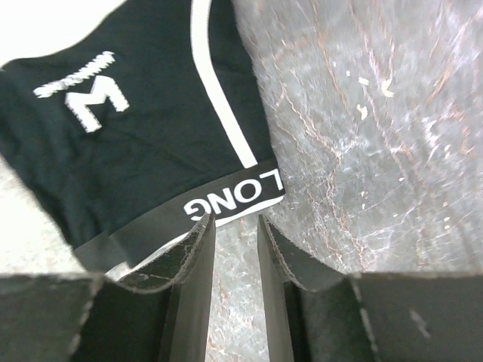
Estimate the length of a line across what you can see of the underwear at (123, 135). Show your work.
Actual span ≈ 19.4 cm
Edge pixels: (22, 180), (255, 78)
Span in pixels = √((255 − 22)² + (180 − 78)²) = 254 px
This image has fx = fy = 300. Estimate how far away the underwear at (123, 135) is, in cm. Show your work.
Distance from the camera = focal length × actual span / span in pixels = 300 × 19.4 / 254 = 22.9 cm
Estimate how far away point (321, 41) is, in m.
0.21
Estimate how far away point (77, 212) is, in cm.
22.5
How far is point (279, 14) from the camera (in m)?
0.21
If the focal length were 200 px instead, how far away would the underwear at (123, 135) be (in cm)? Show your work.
Distance from the camera = focal length × actual span / span in pixels = 200 × 19.4 / 254 = 15.3 cm
